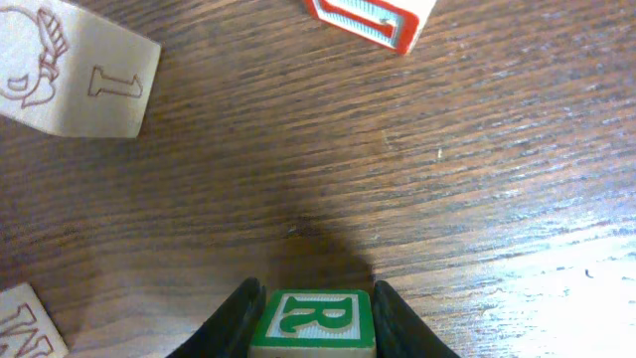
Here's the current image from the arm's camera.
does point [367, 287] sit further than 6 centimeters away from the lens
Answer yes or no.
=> Yes
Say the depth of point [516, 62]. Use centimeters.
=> 8.8 centimeters
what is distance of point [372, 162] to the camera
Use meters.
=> 0.097 meters
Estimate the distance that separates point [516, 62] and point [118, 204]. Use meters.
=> 0.133 meters
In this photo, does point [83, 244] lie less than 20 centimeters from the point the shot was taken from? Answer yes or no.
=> Yes
